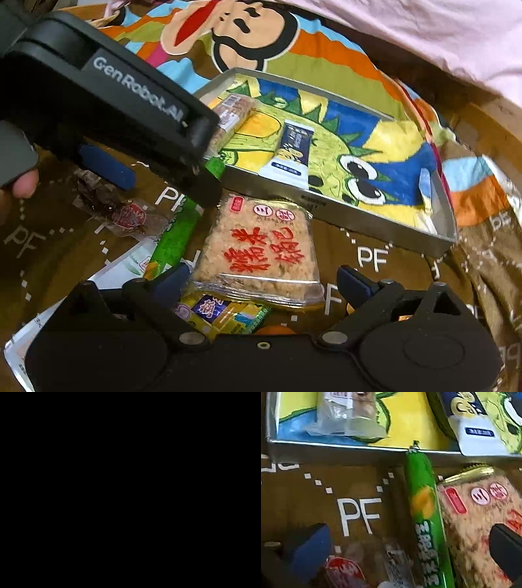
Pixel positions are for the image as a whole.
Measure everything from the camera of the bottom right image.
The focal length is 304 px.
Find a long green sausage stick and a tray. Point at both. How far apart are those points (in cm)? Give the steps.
Long green sausage stick: at (429, 539), depth ≈ 16.3 cm
Tray: at (272, 399), depth ≈ 18.3 cm
Offset across the image ≈ 13.0 cm
Depth offset = 18.3 - 16.3 = 2.0 cm
Distance = sqrt(offset across the image^2 + depth offset^2) = sqrt(13.0^2 + 2.0^2) = 13.2 cm
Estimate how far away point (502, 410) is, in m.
0.297
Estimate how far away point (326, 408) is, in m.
0.189
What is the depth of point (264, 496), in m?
0.169
